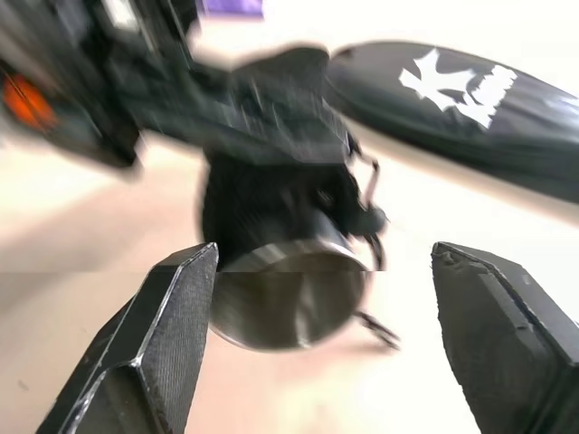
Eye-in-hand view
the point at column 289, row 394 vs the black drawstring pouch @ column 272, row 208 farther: The point at column 289, row 394.
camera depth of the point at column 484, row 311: 2.9 inches.
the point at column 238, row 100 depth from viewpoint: 4.3 inches.
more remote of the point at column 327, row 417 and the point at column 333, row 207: The point at column 327, row 417.
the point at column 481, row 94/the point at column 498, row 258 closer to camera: The point at column 498, row 258.
